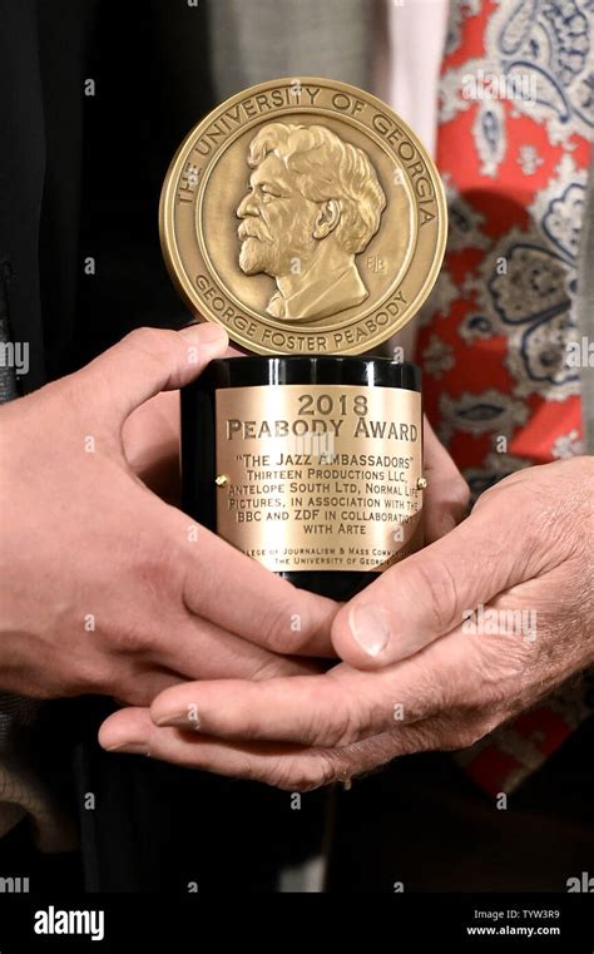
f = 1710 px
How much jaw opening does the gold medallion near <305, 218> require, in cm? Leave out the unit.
8.1
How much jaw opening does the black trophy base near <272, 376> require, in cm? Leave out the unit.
7.0
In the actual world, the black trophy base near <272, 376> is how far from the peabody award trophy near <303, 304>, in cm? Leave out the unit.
4.7
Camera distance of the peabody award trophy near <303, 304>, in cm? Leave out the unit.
48.9
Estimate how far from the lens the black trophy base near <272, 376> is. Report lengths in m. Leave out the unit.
0.449
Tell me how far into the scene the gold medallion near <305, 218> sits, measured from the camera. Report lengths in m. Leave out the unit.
0.495
